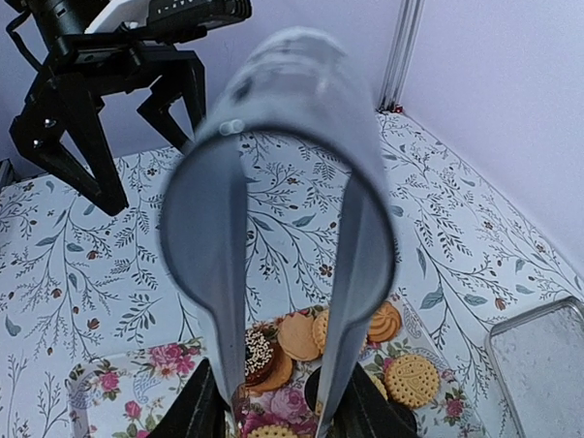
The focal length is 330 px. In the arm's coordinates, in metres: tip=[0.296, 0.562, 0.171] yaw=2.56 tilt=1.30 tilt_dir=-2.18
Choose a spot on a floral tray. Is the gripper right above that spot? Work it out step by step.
Floral tray: at (122, 393)
Spot straight below the gripper: below the image
Error right in the image ≈ -0.110 m
Error up in the image ≈ 0.025 m
Image right, in the arm's axes = (cos(yaw), sin(yaw)) = (cos(2.56), sin(2.56)) = (-0.836, 0.549)
Image up, in the arm's axes = (-sin(yaw), cos(yaw)) = (-0.549, -0.836)
Move = error right · image right + error up · image up = -0.110 · (-0.836, 0.549) + 0.025 · (-0.549, -0.836) = (0.078, -0.081) m
New position = tip + move = (0.296, 0.562) + (0.078, -0.081) = (0.374, 0.481) m
Length of the move = √(0.078² + (-0.081)²) = 0.112 m
Lined up (within 0.02 m)? 0.112 ≥ 0.02, so no
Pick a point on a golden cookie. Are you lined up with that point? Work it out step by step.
Golden cookie: at (413, 379)
Spot straight below the gripper: below the image
Error right in the image ≈ 0.118 m
Error up in the image ≈ 0.038 m
Image right, in the arm's axes = (cos(yaw), sin(yaw)) = (cos(2.56), sin(2.56)) = (-0.836, 0.549)
Image up, in the arm's axes = (-sin(yaw), cos(yaw)) = (-0.549, -0.836)
Move = error right · image right + error up · image up = 0.118 · (-0.836, 0.549) + 0.038 · (-0.549, -0.836) = (-0.120, 0.033) m
New position = tip + move = (0.296, 0.562) + (-0.120, 0.033) = (0.176, 0.595) m
Length of the move = √((-0.120)² + 0.033²) = 0.124 m
Lined up (within 0.02 m)? 0.124 ≥ 0.02, so no
